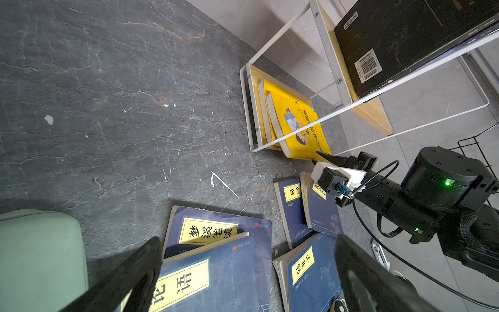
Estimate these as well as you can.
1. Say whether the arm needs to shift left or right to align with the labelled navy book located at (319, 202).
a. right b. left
a
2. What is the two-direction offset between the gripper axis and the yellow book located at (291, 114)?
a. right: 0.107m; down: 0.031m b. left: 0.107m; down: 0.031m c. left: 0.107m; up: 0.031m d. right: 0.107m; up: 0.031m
a
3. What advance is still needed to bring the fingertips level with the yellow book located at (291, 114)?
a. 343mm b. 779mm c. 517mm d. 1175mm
a
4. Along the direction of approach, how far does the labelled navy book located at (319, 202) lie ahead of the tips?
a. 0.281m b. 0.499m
a
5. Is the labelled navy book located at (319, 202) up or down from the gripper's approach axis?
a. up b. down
b
